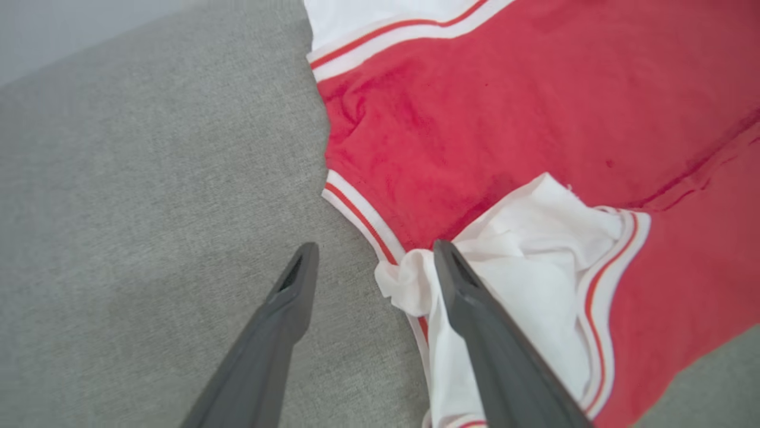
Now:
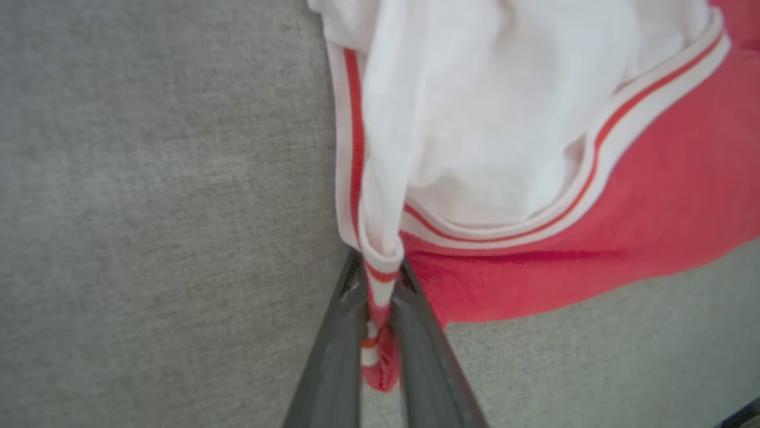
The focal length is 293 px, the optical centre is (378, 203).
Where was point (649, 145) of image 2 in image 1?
[624, 279]
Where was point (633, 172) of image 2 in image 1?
[620, 300]
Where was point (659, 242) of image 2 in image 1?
[669, 343]
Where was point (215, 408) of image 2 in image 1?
out of view
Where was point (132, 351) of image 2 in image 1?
out of view
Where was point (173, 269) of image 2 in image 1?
out of view
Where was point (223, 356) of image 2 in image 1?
out of view
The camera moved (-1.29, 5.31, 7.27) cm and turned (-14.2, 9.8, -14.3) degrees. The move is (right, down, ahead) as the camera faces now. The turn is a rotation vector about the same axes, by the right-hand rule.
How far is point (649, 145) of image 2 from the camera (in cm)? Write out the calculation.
Same point in image 1: (624, 279)
Lens distortion: too large to triangulate
Depth by eye ≈ 11.7 cm
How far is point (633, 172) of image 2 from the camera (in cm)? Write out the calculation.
Same point in image 1: (620, 300)
Lens distortion: too large to triangulate
Depth by eye ≈ 12.0 cm
